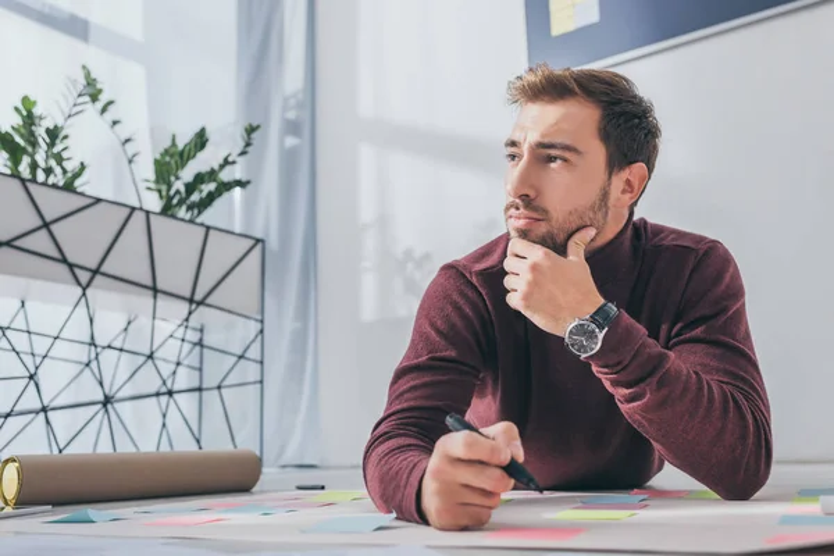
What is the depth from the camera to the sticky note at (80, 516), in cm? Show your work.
Edge pixels: (51, 519), (120, 519)
Actual size across the view ≈ 8.8 cm
Size in the image = 120 − 51 = 69 px
Focal length ≈ 860 px
Depth = focal length × actual size / size in the image = 860 × 8.8 / 69 = 109.7 cm
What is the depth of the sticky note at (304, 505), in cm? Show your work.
Edge pixels: (274, 504), (334, 504)
Actual size across the view ≈ 8.8 cm
Size in the image = 334 − 274 = 60 px
Depth = focal length × actual size / size in the image = 860 × 8.8 / 60 = 126.1 cm
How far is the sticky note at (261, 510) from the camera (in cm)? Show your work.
Edge pixels: (223, 508), (289, 512)
Actual size across the view ≈ 9.1 cm
Size in the image = √((289 − 223)² + (512 − 508)²) = 66 px
Depth = focal length × actual size / size in the image = 860 × 9.1 / 66 = 118.6 cm
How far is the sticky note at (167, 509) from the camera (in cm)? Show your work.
Edge pixels: (134, 511), (207, 508)
Actual size across the view ≈ 10.7 cm
Size in the image = √((207 − 134)² + (511 − 508)²) = 73 px
Depth = focal length × actual size / size in the image = 860 × 10.7 / 73 = 126.1 cm
